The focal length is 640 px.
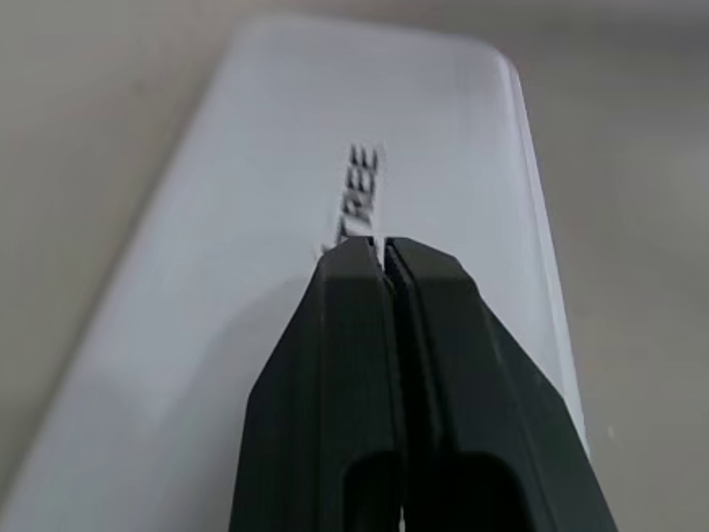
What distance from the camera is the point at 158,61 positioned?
0.20 m

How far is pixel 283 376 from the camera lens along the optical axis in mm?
67

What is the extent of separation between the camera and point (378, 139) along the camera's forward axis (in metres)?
0.15

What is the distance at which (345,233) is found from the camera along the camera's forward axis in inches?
5.04

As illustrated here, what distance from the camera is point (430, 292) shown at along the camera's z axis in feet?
0.25

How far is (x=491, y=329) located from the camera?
0.07m

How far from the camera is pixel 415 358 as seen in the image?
69 mm

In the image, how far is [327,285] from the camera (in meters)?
0.07

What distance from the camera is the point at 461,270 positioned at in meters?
0.08
